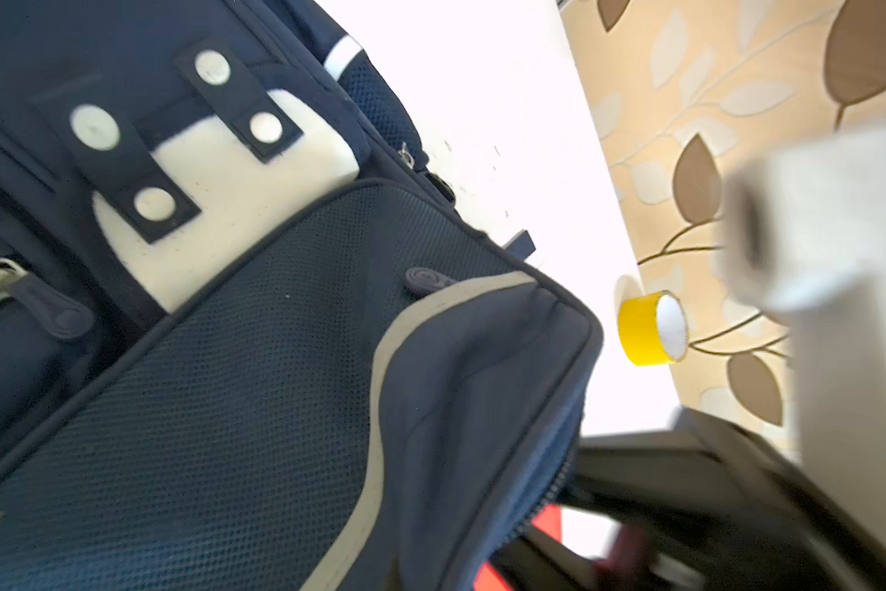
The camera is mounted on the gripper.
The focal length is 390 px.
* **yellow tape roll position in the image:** (653, 327)
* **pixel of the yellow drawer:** not in the image
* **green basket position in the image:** not in this picture
